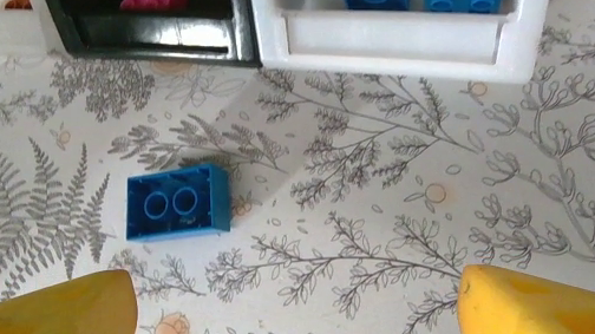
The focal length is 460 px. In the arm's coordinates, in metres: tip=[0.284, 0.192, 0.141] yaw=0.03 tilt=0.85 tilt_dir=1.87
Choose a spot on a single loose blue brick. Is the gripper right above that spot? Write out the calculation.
Single loose blue brick: pixel (178, 202)
Spot straight below the gripper: (379, 292)
Gap right in the picture ≈ -0.091 m
Gap up in the picture ≈ 0.044 m
Picture right, in the arm's axes = (cos(yaw), sin(yaw)) = (cos(0.03), sin(0.03)) = (1.000, 0.030)
Picture up, in the arm's axes = (-sin(yaw), cos(yaw)) = (-0.030, 1.000)
Move = gap right × picture right + gap up × picture up = -0.091 × (1.000, 0.030) + 0.044 × (-0.030, 1.000) = (-0.092, 0.041) m
Goal = tip + move = (0.284, 0.192) + (-0.092, 0.041) = (0.192, 0.233) m
Length of the move = √((-0.092)² + 0.041²) = 0.101 m
Lined up (within 0.02 m)? 0.101 ≥ 0.02, so no
